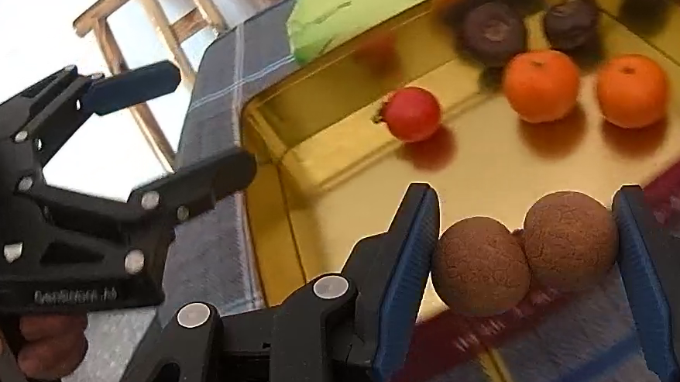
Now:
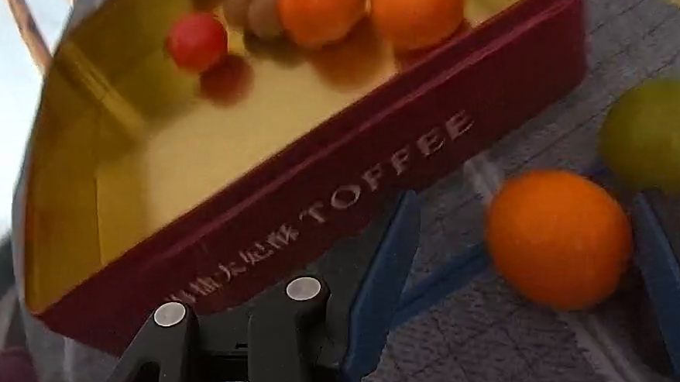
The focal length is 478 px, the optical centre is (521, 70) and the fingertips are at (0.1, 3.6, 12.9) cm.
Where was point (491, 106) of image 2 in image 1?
out of view
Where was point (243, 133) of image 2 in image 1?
[458, 195]
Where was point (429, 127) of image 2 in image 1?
out of view
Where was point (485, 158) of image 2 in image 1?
out of view
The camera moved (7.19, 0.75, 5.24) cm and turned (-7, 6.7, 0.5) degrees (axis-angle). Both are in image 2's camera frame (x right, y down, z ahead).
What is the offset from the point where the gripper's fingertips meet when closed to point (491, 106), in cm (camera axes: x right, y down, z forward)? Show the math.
Match in image 1: out of view, so can't triangulate
Depth by eye ≈ 15.0 cm
Right of the camera = (x − centre x) × depth / focal length = (491 − 521) × 15.0 / 478 = -0.9 cm
Down from the camera = (y − centre y) × depth / focal length = (106 − 70) × 15.0 / 478 = 1.1 cm
Offset = (right, down, depth) − fingertips = (-0.9, 1.1, 15.0) − (0.1, 3.6, 12.9) = (-1.0, -2.5, 2.1) cm
Is that point where the fingertips would close? no
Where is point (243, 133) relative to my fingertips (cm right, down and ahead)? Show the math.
Match in image 1: (458, 195)
Lens distortion: too large to triangulate
Depth by eye ≈ 18.2 cm
Right of the camera ≈ -12.1 cm
Down from the camera ≈ 2.7 cm
Offset = (right, down, depth) − fingertips = (-12.1, 2.7, 18.2) − (0.1, 3.6, 12.9) = (-12.2, -0.9, 5.3) cm
Is that point where the fingertips would close? no
